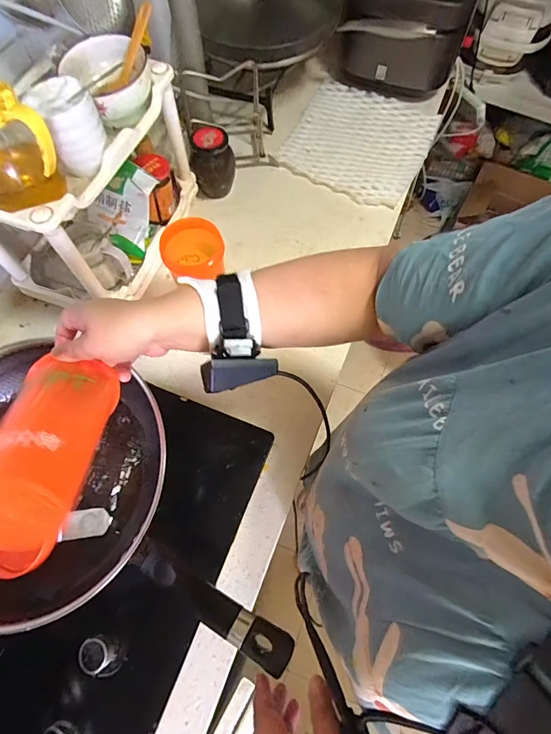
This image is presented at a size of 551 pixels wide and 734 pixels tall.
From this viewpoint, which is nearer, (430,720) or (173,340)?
(430,720)

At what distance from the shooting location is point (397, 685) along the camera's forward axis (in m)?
0.237

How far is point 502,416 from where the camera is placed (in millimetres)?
228

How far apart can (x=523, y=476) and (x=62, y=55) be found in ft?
2.606

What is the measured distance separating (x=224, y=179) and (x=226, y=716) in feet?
2.968

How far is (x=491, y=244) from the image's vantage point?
0.865 feet

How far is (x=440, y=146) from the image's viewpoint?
1.668 meters

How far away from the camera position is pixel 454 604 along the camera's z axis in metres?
0.223

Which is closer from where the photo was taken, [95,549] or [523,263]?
[523,263]

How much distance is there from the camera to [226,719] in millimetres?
545

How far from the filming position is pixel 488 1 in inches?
46.80

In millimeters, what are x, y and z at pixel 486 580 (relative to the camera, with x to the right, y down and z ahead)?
(117, 118, 218)

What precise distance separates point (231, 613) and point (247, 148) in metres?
0.901

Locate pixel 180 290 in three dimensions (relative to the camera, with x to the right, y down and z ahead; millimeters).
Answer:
(-88, -70, 362)

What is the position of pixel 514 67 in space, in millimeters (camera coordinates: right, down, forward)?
(829, -1042, 1368)

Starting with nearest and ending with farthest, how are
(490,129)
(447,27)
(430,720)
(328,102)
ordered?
(430,720) < (447,27) < (328,102) < (490,129)

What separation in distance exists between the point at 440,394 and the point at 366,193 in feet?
2.185

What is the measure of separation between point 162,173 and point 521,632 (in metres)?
0.751

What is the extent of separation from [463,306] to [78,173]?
20.89 inches

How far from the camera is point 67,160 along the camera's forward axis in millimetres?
522

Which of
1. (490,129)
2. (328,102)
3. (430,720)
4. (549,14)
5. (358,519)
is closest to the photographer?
(430,720)

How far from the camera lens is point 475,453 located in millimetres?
237

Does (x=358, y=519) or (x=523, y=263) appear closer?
(x=523, y=263)
